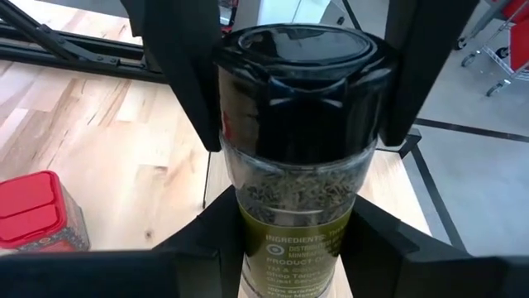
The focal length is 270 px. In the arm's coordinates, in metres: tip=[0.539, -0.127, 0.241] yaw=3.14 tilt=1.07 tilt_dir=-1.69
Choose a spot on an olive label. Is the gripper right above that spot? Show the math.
Olive label: pixel (256, 248)
Going straight down, the gripper lands at: (292, 196)
Offset right in the image: about -0.015 m
Offset up in the image: about -0.024 m
Image right, in the arm's axes = (cos(yaw), sin(yaw)) = (cos(3.14), sin(3.14)) = (-1.000, 0.002)
Image up, in the arm's axes = (-sin(yaw), cos(yaw)) = (-0.002, -1.000)
Move = offset right * image right + offset up * image up = -0.015 * (-1.000, 0.002) + (-0.024) * (-0.002, -1.000) = (0.015, 0.024) m
Target = tip + move = (0.539, -0.127) + (0.015, 0.024) = (0.554, -0.103) m
Distance to move = sqrt(0.015^2 + 0.024^2) = 0.028 m
Lined up (within 0.02 m)? 0.028 >= 0.02, so no
